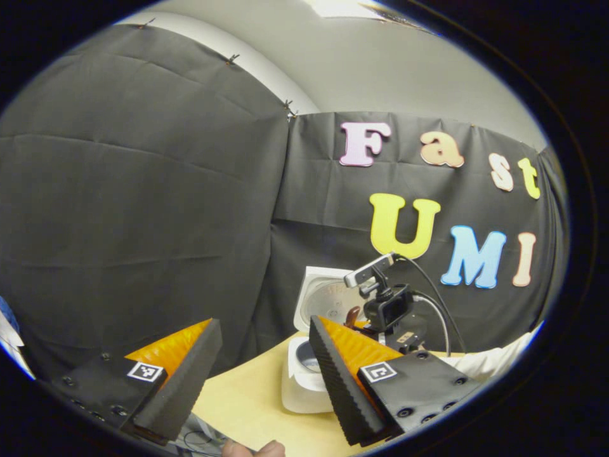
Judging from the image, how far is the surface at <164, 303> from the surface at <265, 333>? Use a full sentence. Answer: The real-world distance between the surface at <164, 303> and the surface at <265, 333> is approximately 68.9cm.
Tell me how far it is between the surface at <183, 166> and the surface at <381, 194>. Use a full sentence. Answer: The estimated distance from the surface at <381, 194> to the surface at <183, 166> is 90.5cm.
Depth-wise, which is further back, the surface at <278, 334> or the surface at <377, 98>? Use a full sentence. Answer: Between the surface at <278, 334> and the surface at <377, 98>, the one lying at greater depth is the surface at <377, 98>.
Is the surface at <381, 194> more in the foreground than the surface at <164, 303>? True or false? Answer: false
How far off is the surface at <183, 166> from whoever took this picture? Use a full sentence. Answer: The distance between the lens and the surface at <183, 166> is 61.6cm.
